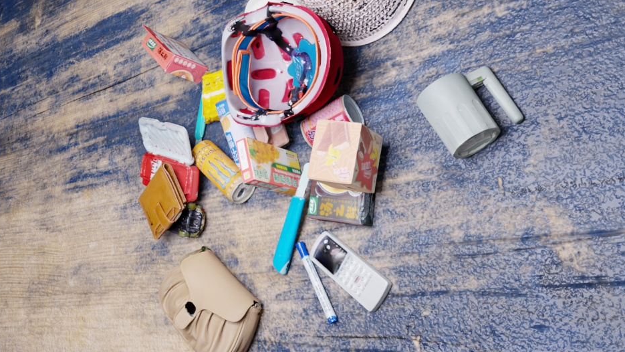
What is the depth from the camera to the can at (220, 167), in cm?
119.5
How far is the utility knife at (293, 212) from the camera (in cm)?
107.1
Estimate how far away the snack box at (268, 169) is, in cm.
106.2
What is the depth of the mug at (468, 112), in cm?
91.9
